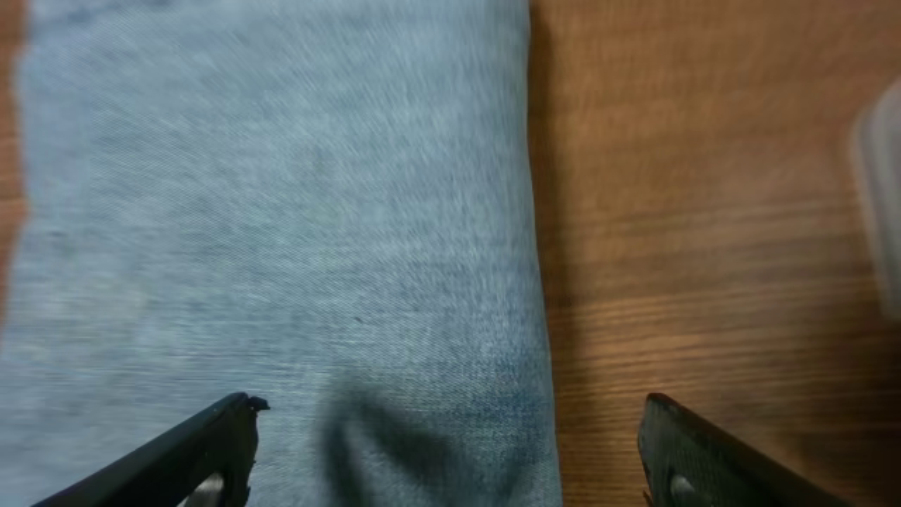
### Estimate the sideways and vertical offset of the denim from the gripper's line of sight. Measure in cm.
5.0 centimeters left / 1.7 centimeters up

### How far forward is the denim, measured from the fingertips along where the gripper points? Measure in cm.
4.8 centimeters

